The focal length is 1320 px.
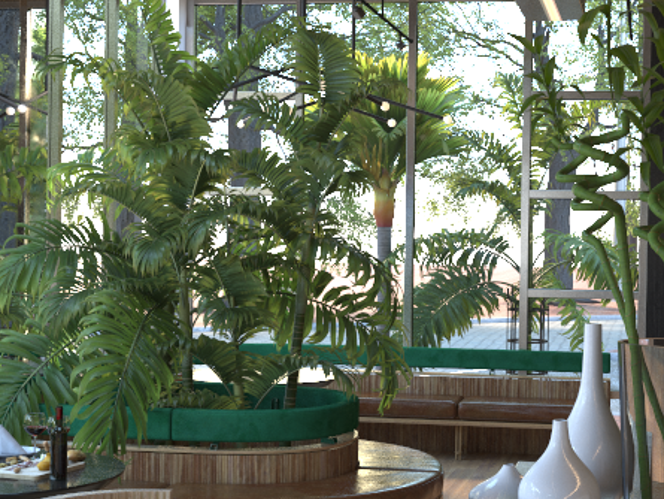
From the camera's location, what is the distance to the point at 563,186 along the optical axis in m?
10.8

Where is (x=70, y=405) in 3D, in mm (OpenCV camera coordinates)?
(-1371, 823, 7111)

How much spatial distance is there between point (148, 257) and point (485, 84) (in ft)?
15.7

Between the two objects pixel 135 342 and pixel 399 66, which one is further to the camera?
pixel 399 66

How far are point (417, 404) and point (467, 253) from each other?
4.56 ft

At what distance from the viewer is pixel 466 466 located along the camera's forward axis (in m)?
10.1

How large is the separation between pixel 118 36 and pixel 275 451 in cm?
457

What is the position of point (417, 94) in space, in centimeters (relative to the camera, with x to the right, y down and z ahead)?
(71, -129, 1107)

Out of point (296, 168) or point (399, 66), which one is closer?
point (296, 168)

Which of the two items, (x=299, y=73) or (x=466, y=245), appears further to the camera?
(x=466, y=245)

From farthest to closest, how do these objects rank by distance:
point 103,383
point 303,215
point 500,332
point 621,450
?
point 500,332 > point 303,215 > point 103,383 > point 621,450

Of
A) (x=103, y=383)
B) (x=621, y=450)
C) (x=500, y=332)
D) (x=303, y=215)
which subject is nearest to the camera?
(x=621, y=450)

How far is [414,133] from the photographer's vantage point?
1102 centimetres

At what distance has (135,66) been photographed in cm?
1086

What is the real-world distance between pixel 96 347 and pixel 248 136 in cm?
487

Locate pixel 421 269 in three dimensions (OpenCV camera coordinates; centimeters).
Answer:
(75, 17, 1108)

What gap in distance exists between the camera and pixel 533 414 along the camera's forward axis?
10192 mm

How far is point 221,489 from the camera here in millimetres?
6749

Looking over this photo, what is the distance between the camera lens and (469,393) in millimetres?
10807

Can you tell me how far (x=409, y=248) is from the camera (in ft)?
36.2

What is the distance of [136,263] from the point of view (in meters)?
6.94

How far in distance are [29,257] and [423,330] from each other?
14.7ft

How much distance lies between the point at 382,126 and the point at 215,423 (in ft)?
15.6
